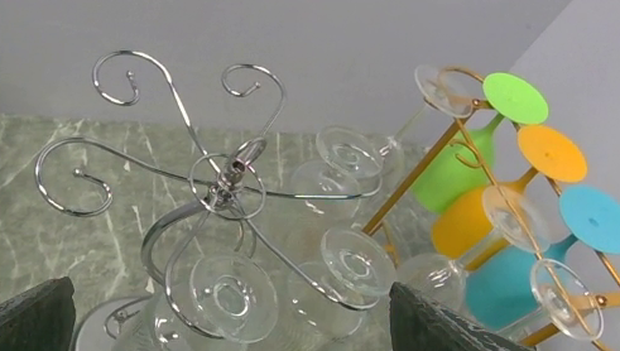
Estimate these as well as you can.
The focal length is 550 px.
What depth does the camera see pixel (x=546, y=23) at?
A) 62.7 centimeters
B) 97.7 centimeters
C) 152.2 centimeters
B
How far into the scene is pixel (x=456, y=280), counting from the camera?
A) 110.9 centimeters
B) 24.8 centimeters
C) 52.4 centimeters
C
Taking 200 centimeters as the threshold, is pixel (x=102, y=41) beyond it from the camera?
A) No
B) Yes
A
